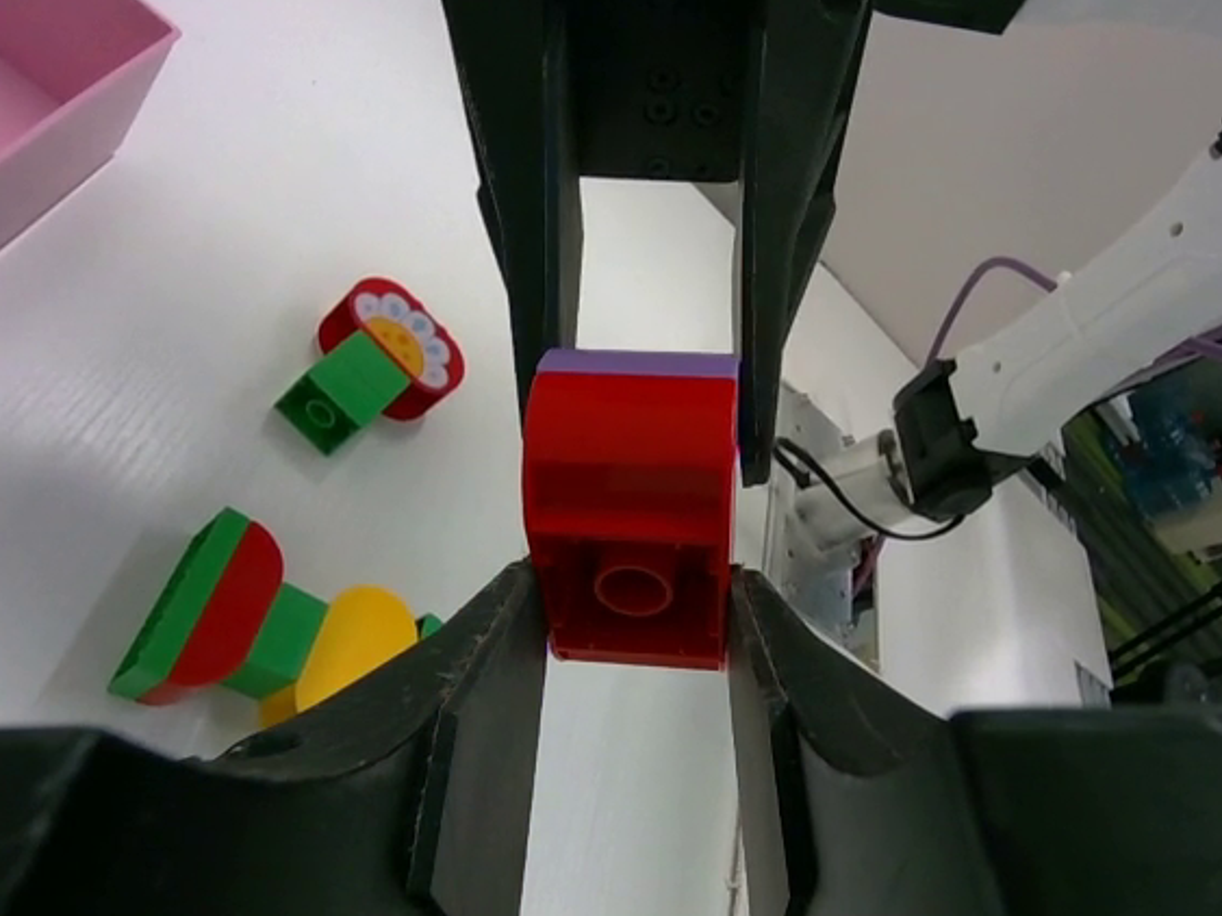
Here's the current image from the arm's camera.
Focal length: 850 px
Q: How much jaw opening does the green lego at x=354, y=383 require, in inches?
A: 1.2
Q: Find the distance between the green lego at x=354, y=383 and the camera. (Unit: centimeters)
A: 35.7
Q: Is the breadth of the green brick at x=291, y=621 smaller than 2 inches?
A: yes
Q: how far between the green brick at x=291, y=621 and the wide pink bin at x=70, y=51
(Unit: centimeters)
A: 23.4
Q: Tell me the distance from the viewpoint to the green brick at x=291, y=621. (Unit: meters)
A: 0.300
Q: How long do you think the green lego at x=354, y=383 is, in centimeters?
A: 5.0
